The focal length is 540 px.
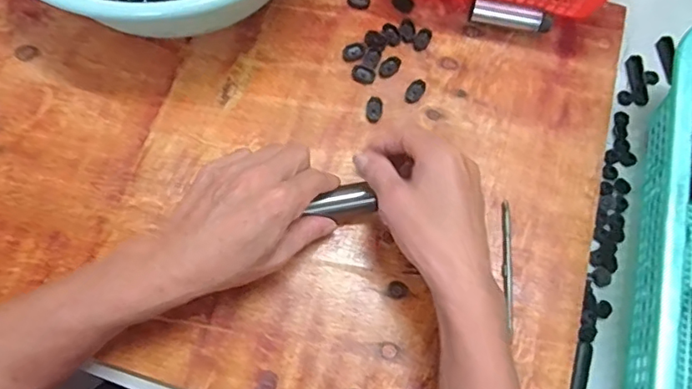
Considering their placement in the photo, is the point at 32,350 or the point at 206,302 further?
the point at 206,302

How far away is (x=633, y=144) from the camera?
1.644ft

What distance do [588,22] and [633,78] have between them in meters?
0.069

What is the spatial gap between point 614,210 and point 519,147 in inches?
3.93

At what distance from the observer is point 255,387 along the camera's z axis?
0.398 m

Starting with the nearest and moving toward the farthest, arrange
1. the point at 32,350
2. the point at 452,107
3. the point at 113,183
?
1. the point at 32,350
2. the point at 113,183
3. the point at 452,107

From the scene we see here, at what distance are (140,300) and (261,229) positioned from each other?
90mm

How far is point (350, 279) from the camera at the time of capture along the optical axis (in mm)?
433

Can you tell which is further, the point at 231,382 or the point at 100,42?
the point at 100,42

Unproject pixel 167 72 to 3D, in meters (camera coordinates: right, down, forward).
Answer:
(-0.161, -0.109, 0.476)

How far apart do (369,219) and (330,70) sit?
5.65 inches

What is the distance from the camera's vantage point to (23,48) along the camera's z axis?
1.558 ft

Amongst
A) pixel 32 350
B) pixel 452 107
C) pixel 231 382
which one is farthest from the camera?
pixel 452 107

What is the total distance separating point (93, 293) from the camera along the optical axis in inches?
13.41

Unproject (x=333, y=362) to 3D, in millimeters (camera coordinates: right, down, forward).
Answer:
(-10, 130, 411)

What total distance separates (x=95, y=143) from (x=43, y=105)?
0.061 meters

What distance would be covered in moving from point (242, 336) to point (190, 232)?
0.348ft

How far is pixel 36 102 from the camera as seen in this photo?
1.506ft

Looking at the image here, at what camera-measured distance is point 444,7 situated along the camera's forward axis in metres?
0.520

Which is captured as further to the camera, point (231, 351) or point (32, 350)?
point (231, 351)

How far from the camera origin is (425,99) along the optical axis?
1.597 ft

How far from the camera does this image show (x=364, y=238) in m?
0.446

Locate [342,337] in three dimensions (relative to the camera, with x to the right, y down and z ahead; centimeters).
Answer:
(-0.3, 11.2, 41.6)
